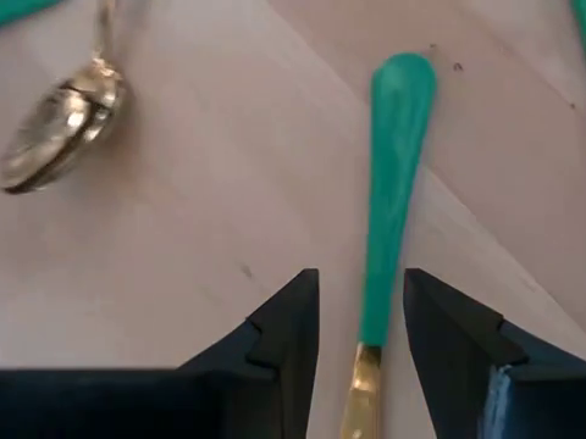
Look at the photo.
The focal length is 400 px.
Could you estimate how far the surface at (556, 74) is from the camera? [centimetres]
roughly 12.4 centimetres

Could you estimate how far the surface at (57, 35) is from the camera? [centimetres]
roughly 19.5 centimetres

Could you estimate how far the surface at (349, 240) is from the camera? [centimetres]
roughly 14.0 centimetres

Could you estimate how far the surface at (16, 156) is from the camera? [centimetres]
roughly 16.2 centimetres

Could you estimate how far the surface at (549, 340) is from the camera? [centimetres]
roughly 11.6 centimetres

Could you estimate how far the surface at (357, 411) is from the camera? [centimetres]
roughly 13.2 centimetres

